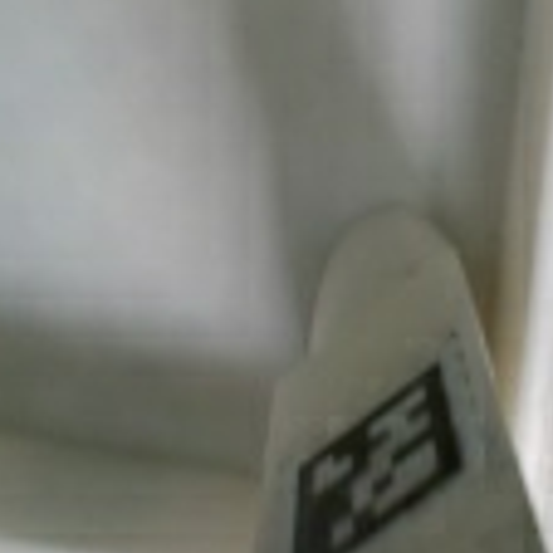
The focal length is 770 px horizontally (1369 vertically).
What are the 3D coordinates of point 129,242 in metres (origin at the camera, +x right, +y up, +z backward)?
(-0.028, 0.004, -0.154)

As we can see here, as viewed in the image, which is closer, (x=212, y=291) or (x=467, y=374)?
(x=467, y=374)

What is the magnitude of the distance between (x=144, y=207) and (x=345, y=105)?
4.0cm

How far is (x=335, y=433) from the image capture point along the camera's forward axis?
0.10 m

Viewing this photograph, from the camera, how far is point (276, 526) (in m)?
0.09

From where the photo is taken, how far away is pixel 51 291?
0.16 meters

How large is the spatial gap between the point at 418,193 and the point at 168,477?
5.8 cm

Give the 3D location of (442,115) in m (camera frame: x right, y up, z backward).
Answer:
(0.031, 0.017, -0.144)

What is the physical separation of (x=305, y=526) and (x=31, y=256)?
8.5cm

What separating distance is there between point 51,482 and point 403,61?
3.13 inches

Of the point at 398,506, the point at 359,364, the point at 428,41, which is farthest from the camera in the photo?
the point at 428,41

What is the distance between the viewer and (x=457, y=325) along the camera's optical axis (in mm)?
105

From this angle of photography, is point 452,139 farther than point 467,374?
Yes

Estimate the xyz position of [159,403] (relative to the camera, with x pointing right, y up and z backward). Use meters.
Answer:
(-0.023, -0.014, -0.158)

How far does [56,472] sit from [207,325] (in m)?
0.03

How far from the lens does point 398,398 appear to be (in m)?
0.10

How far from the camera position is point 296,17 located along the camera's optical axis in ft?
0.47

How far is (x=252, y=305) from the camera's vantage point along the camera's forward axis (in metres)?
0.15

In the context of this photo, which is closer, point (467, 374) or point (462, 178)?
point (467, 374)

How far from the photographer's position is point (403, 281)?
126mm

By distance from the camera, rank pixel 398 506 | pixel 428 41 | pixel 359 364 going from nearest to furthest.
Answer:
1. pixel 398 506
2. pixel 359 364
3. pixel 428 41

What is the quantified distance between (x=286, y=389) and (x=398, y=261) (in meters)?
0.03

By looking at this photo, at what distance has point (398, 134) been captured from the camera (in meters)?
0.14
